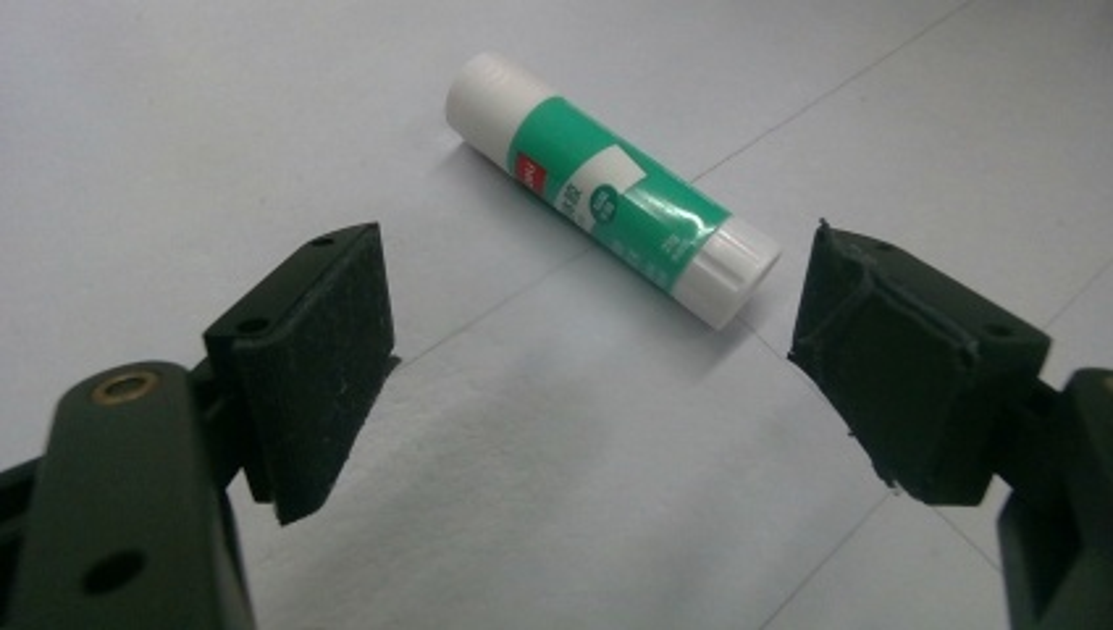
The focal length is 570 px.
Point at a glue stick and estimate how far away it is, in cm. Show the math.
Location: (678, 237)
Edge pixels: (576, 224), (631, 147)
Span in the image = √((631 - 576)² + (224 - 147)²) = 95 px
Physical span ≈ 2.3 cm
Depth = focal length × physical span / span in the image = 570 × 2.3 / 95 = 13.8 cm
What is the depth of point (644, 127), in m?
0.18
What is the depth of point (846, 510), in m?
0.13
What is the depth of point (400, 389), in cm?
13.6
